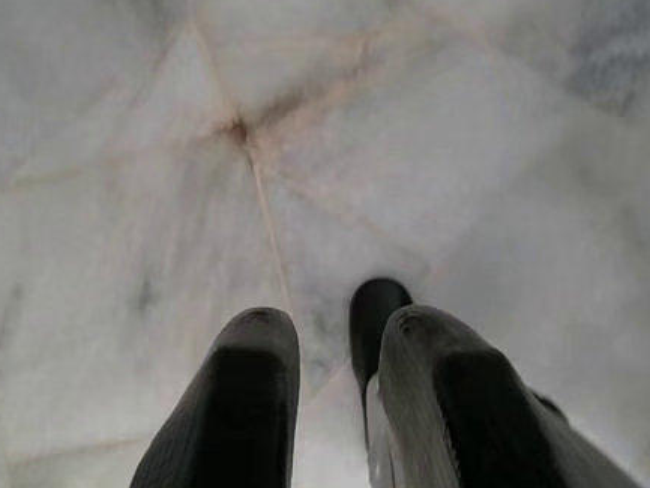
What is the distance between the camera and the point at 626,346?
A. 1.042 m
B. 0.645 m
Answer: B.
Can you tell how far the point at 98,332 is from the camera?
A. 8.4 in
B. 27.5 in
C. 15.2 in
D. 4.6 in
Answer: B.
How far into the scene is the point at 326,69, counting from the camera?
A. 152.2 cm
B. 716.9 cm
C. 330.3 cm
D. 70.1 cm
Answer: D.
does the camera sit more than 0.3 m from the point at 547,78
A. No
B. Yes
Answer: B.
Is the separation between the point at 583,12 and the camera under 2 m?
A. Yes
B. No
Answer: A.
